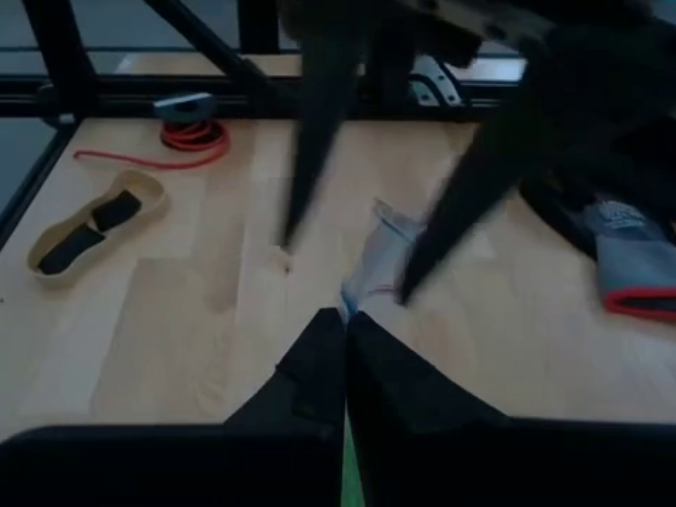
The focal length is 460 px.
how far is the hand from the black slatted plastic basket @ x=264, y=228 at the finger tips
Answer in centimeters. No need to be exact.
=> I don't see any black slatted plastic basket in this image.
